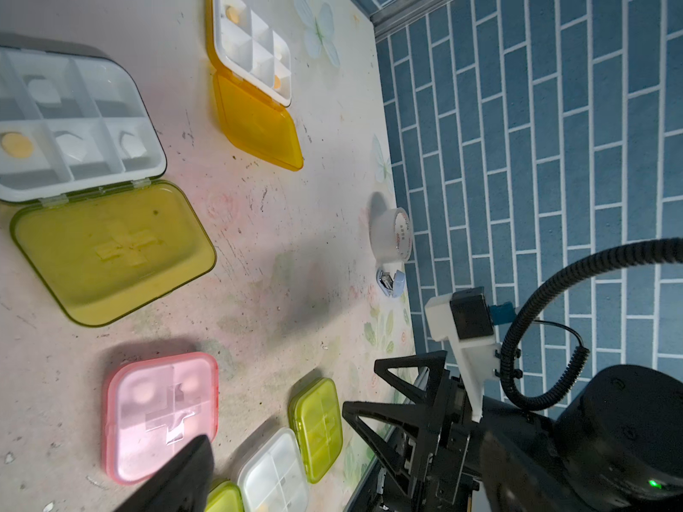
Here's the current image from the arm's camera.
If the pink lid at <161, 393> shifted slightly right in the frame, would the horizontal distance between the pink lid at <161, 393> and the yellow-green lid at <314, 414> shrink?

yes

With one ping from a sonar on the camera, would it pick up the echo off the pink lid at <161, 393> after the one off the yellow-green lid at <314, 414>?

no

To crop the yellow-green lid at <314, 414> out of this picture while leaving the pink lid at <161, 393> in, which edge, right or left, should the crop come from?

right

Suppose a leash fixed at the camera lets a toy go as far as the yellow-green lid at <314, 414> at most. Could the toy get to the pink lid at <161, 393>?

yes

